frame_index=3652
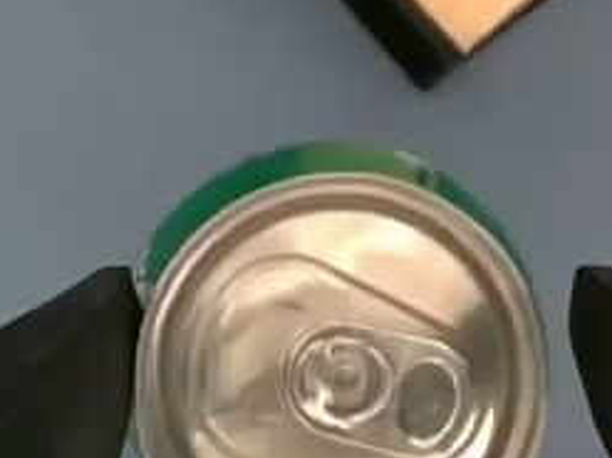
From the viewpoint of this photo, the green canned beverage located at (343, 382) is 10 centimeters away.
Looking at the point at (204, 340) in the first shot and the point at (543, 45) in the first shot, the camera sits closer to the point at (204, 340) in the first shot.
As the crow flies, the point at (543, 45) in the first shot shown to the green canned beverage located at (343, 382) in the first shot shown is 16 centimeters.
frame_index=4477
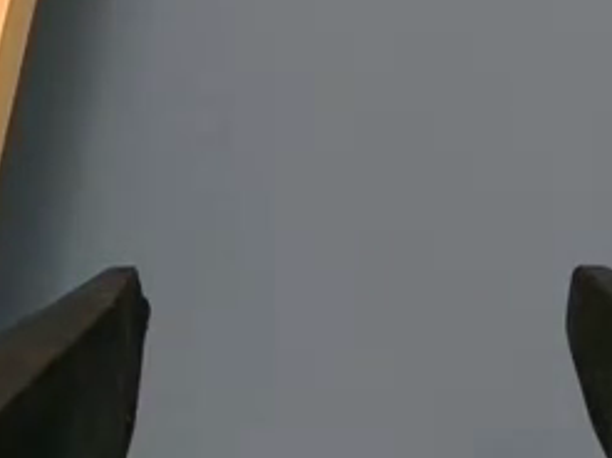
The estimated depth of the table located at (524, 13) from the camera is 24 centimeters.
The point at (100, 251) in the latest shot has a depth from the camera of 26 centimeters.
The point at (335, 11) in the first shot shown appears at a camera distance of 22 centimeters.
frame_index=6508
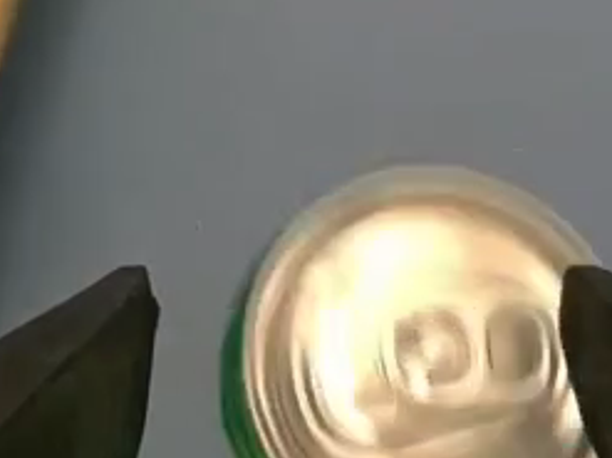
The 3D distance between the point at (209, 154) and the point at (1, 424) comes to 19 centimeters.
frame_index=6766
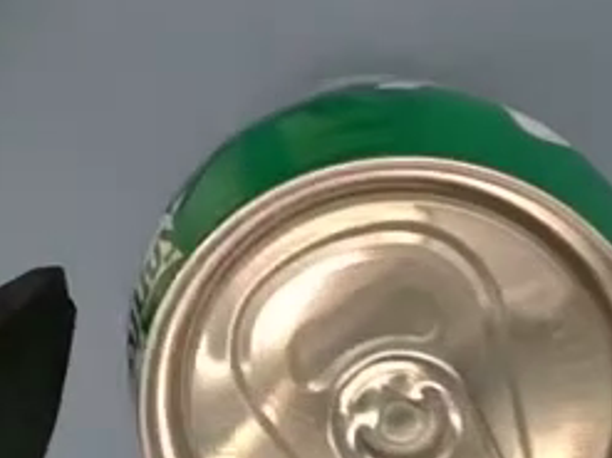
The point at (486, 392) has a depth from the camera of 9 centimeters.
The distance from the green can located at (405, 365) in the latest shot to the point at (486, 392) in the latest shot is 1 centimeter.
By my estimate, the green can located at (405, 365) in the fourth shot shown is 9 centimeters from the camera.
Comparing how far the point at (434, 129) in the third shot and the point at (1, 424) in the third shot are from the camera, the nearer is the point at (1, 424) in the third shot.
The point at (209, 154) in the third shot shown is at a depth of 25 centimeters.
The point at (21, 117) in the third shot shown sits 26 centimeters from the camera.
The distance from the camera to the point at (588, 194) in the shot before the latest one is 24 centimeters.
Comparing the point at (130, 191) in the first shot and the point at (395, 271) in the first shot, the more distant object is the point at (130, 191) in the first shot.
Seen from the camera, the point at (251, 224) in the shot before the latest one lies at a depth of 24 centimeters.
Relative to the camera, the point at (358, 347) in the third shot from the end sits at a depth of 22 centimeters.
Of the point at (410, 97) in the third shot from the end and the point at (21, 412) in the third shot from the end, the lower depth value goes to the point at (21, 412) in the third shot from the end.
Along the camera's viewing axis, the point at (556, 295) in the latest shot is 9 centimeters out.
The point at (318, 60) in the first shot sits 22 centimeters from the camera.
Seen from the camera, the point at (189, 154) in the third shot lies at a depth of 25 centimeters.
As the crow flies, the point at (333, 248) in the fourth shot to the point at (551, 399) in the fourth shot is 3 centimeters.
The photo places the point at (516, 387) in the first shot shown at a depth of 10 centimeters.
